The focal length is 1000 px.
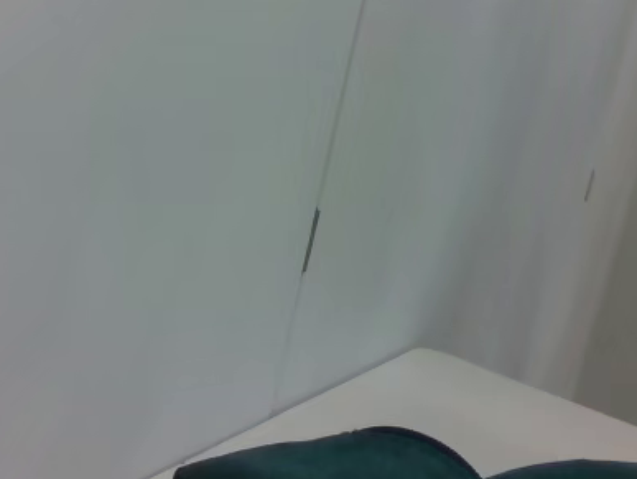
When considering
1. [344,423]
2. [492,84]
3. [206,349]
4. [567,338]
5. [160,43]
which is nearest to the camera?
[160,43]

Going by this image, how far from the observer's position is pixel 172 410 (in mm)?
543

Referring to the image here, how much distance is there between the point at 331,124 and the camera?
0.603m

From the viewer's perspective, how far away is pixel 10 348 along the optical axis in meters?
0.411

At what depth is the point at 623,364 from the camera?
1.606 meters

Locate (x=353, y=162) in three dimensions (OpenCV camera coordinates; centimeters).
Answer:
(2.2, -5.0, 64.5)

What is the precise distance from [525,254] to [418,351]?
0.268m

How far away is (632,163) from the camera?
1477mm

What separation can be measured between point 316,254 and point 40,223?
0.265 meters

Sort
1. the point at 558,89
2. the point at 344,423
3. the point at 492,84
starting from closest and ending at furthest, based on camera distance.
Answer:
the point at 344,423, the point at 492,84, the point at 558,89

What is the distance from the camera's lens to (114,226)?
0.446 meters

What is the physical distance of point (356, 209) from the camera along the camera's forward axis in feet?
2.207

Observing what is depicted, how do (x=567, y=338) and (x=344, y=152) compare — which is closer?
(x=344, y=152)

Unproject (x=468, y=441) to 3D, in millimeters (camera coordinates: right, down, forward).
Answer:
(104, 141, 721)

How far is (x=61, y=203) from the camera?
0.409 m

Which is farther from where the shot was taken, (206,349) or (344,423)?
(344,423)

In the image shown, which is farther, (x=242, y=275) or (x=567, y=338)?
(x=567, y=338)

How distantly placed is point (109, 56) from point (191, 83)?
6.3 centimetres

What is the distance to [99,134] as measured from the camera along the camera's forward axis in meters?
0.417

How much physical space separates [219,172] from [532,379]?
895mm

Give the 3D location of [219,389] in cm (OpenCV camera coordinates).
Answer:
(-5.7, 8.6, 58.3)

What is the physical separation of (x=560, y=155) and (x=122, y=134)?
746 millimetres

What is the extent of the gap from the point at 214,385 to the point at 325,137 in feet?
0.525
